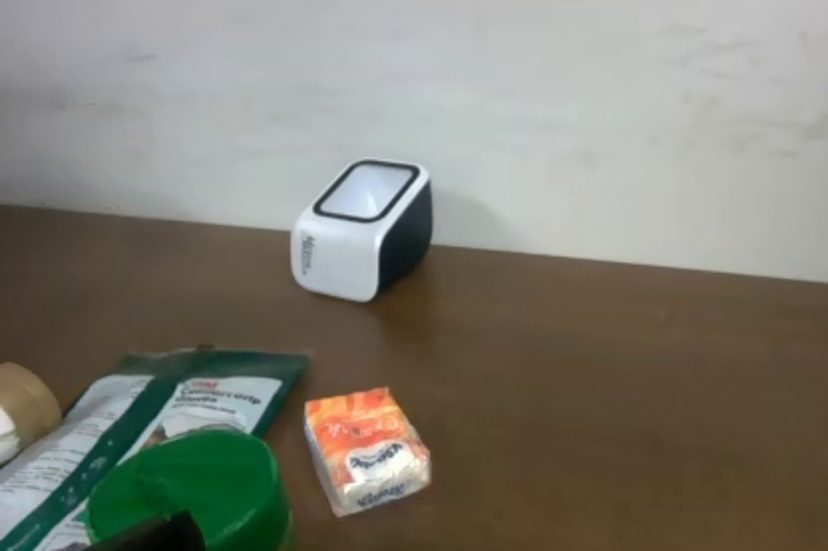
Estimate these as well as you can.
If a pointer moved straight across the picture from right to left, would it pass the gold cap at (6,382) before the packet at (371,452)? No
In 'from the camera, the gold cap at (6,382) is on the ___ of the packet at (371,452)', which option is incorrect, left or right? Right
